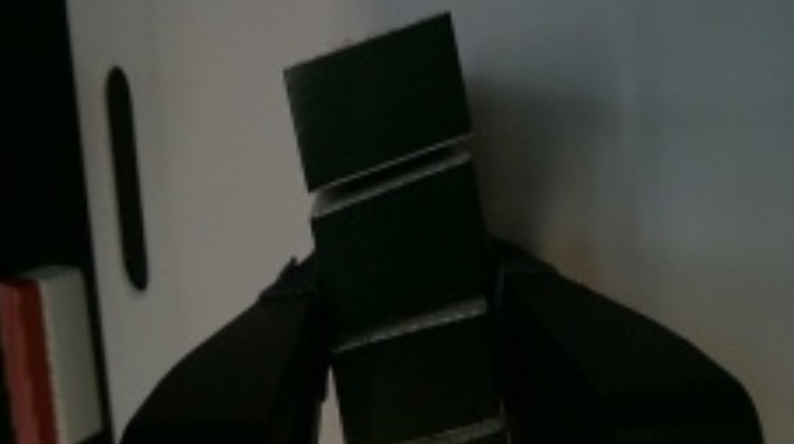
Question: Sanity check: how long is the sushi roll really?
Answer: Somewhere around 3.5 centimetres.

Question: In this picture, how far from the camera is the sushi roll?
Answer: The sushi roll sits about 11.3 centimetres away.

